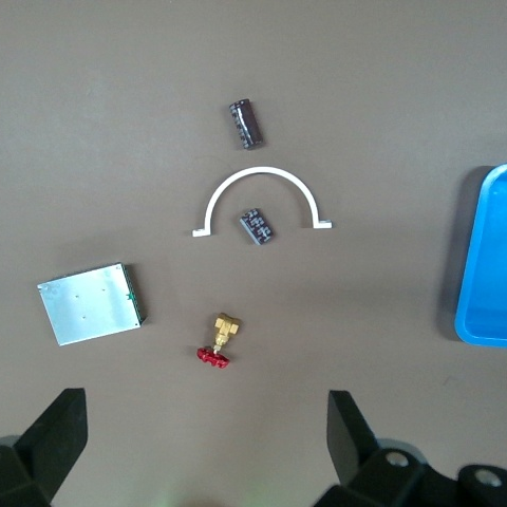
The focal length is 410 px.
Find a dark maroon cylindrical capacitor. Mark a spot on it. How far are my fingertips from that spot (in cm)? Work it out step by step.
Where the fingertips would meet: pixel (206, 412), depth ≈ 16.4 cm
Dark maroon cylindrical capacitor: pixel (242, 110), depth ≈ 55.1 cm
Ahead = object depth − fingertip depth = 55.1 − 16.4 = 38.7 cm
Right of the fingertips ≈ 2.4 cm
Down from the fingertips ≈ -26.1 cm
Distance = √(ahead² + right² + down²) = √(38.7² + 2.4² + (-26.1)²) = 46.7 cm
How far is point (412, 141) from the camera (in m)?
0.578
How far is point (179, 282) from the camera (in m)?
0.626
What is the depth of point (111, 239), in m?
0.615
